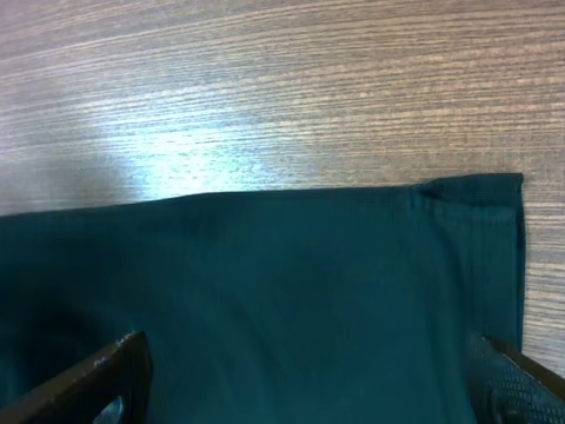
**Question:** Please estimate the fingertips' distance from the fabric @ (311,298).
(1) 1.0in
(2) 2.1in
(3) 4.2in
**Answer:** (3)

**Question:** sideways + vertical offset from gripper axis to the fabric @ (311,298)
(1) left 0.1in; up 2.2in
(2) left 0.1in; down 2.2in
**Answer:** (2)

